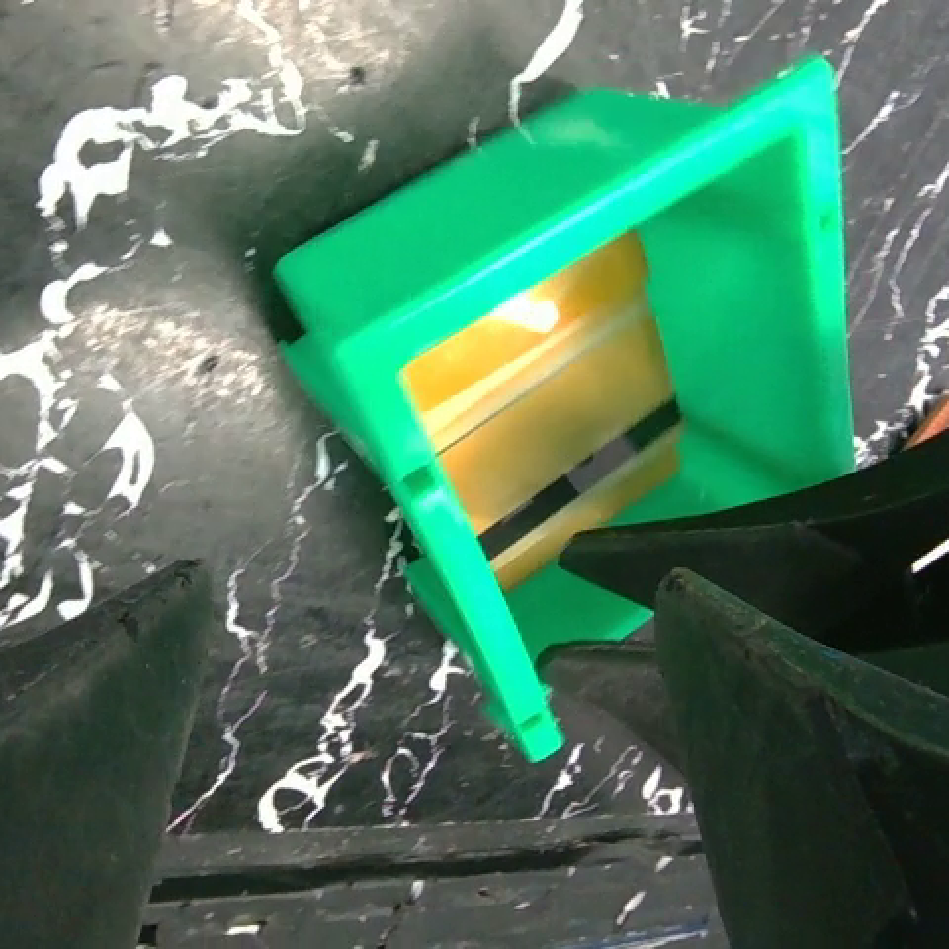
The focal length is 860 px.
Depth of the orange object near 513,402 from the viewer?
Maybe 10.0 in.
